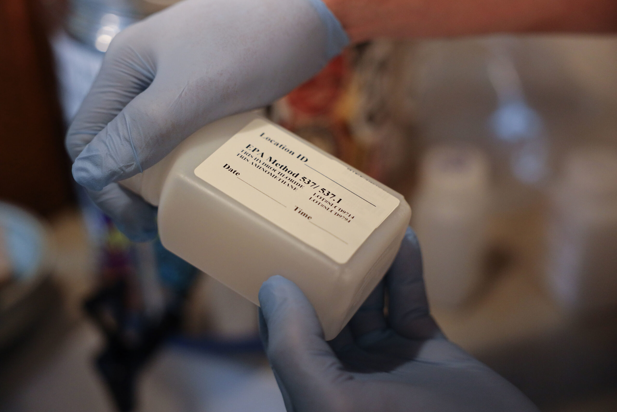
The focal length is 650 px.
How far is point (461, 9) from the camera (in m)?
0.379
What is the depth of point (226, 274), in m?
0.269
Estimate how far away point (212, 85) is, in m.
0.284
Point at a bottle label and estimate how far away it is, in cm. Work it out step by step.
Position in the image: (298, 189)
Edges: (217, 150), (376, 226)
Apparent size = √((376 − 217)² + (226 − 150)²) = 176 px
Actual size ≈ 7.1 cm
Depth = focal length × actual size / apparent size = 650 × 7.1 / 176 = 26.2 cm
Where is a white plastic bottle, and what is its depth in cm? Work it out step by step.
Position in the image: (275, 213)
Edges: (152, 167), (391, 261)
Apparent size = √((391 − 152)² + (261 − 167)²) = 257 px
Actual size ≈ 10.3 cm
Depth = focal length × actual size / apparent size = 650 × 10.3 / 257 = 26.1 cm
